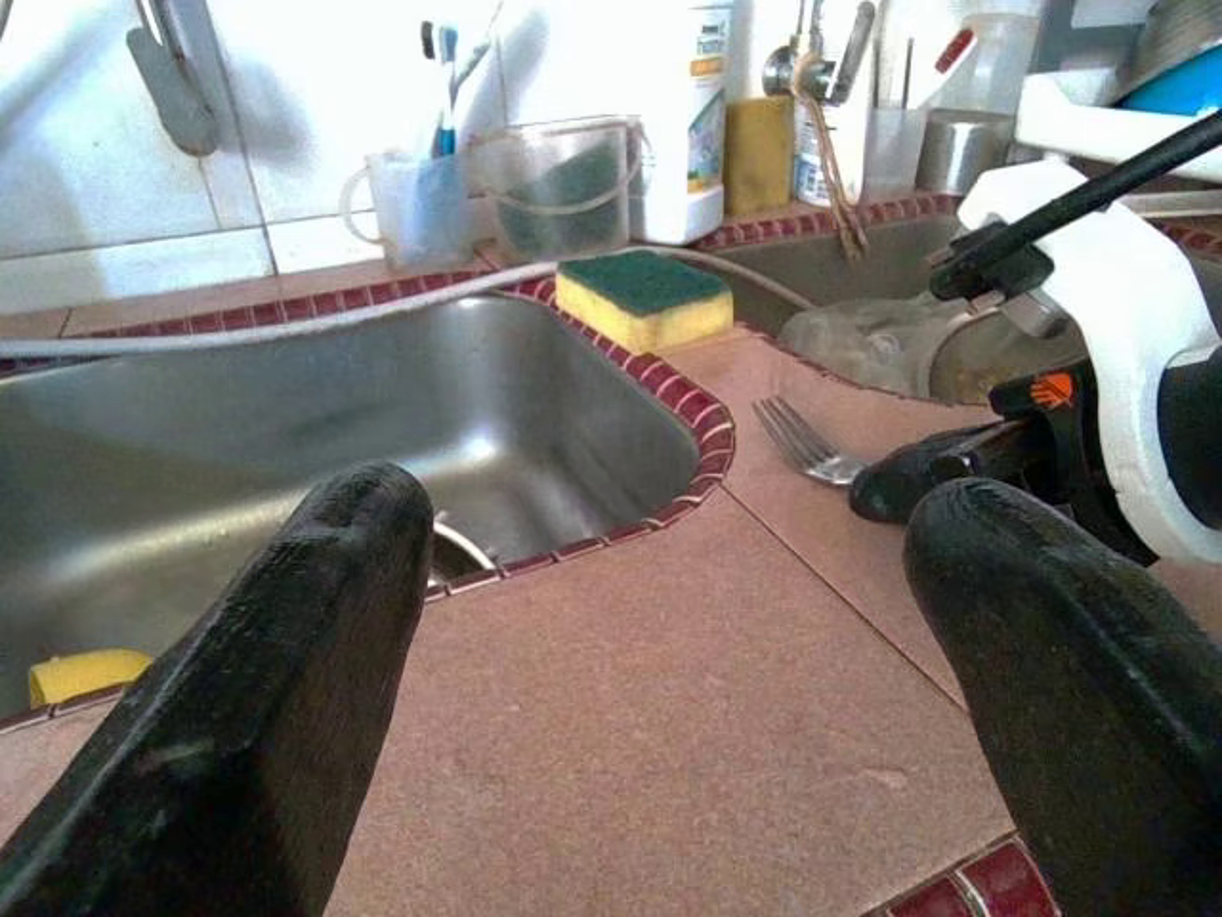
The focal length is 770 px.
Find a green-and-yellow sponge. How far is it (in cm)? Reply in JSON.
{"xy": [646, 300], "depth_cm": 42.9}
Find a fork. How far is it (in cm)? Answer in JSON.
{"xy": [799, 444], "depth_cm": 33.4}
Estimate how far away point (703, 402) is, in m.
0.380
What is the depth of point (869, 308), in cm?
66.1
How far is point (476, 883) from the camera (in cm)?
17.5
